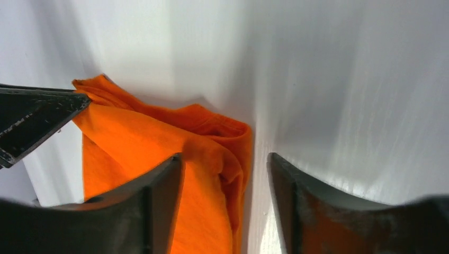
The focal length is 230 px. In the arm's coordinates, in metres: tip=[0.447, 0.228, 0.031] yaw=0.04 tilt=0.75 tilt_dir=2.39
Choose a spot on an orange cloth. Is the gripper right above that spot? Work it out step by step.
Orange cloth: pixel (136, 132)
Going straight down, the gripper lands at: (225, 157)
Error right in the image ~ -0.076 m
Error up in the image ~ 0.005 m
Image right, in the arm's axes = (cos(yaw), sin(yaw)) = (cos(0.04), sin(0.04)) = (0.999, 0.040)
Image up, in the arm's axes = (-sin(yaw), cos(yaw)) = (-0.040, 0.999)
Move = error right * image right + error up * image up = -0.076 * (0.999, 0.040) + 0.005 * (-0.040, 0.999) = (-0.076, 0.002) m
Target = tip + move = (0.447, 0.228) + (-0.076, 0.002) = (0.371, 0.230) m
Length of the move = sqrt((-0.076)**2 + 0.002**2) = 0.076 m
Lined up (within 0.02 m)? 0.076 >= 0.02, so no
